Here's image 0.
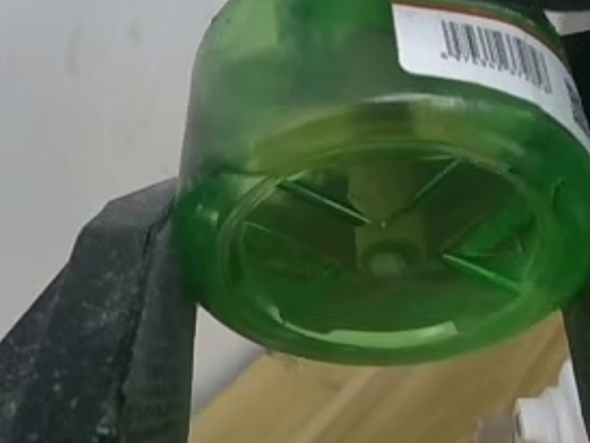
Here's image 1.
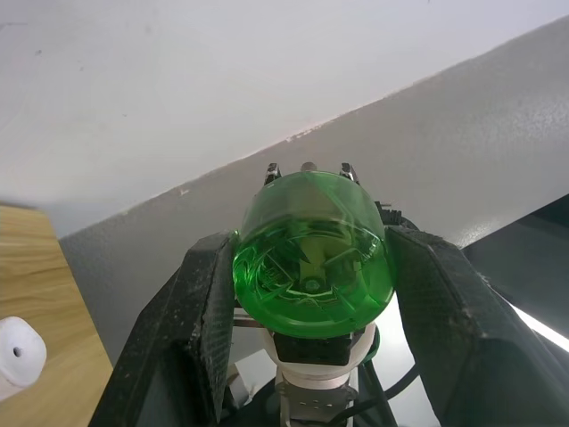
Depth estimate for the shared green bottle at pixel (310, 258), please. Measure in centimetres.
9.6 centimeters
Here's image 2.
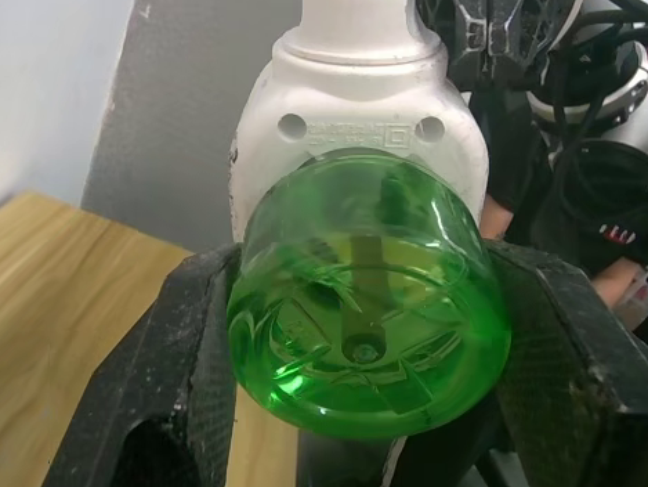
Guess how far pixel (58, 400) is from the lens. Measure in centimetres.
34.0 centimeters
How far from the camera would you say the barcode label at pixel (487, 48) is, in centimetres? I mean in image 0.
7.9 centimeters
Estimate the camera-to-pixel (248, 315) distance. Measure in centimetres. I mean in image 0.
9.1 centimeters
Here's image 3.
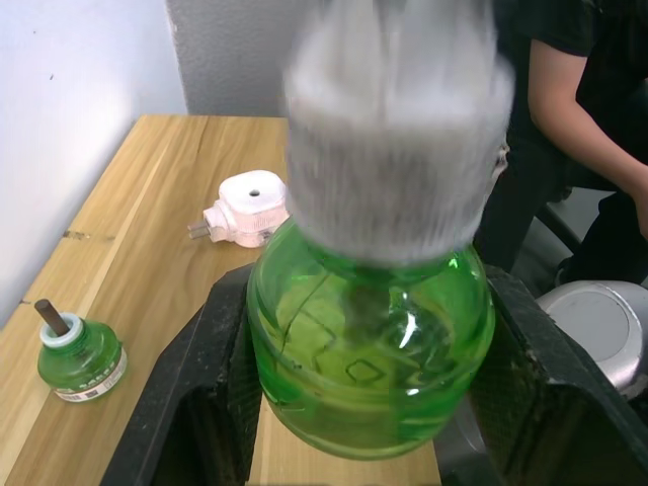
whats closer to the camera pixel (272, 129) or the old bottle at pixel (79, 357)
The old bottle at pixel (79, 357)
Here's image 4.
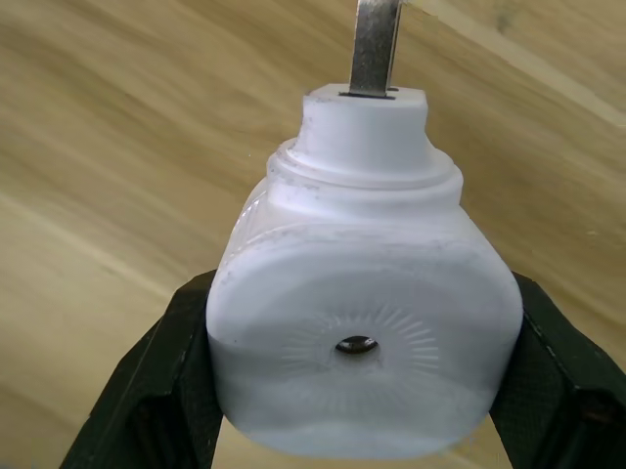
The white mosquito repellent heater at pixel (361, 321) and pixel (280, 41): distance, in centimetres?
11.0 centimeters
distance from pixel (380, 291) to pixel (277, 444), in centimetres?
4.1 centimeters
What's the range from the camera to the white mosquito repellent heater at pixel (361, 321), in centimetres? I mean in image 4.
6.6 centimeters
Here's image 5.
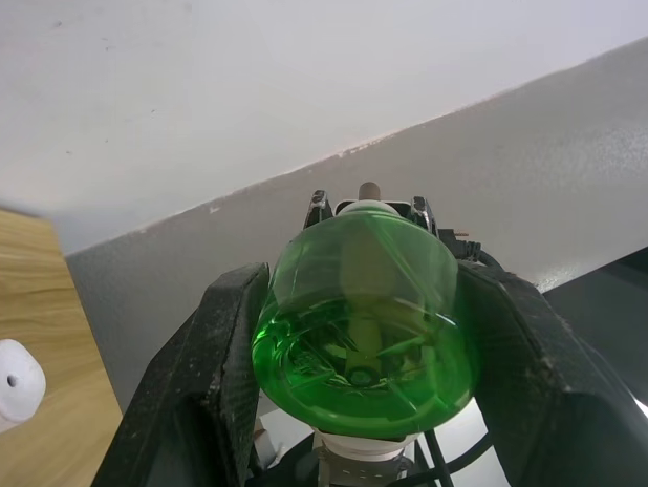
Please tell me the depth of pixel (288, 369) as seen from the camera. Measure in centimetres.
8.3 centimeters
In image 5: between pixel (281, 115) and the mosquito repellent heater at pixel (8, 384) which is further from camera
Pixel (281, 115)
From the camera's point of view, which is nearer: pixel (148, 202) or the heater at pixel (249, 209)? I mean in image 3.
The heater at pixel (249, 209)
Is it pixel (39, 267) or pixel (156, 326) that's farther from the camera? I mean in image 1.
Pixel (39, 267)
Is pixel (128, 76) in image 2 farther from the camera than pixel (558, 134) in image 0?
Yes
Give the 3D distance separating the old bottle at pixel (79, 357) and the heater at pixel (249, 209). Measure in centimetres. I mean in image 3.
15.1 centimeters
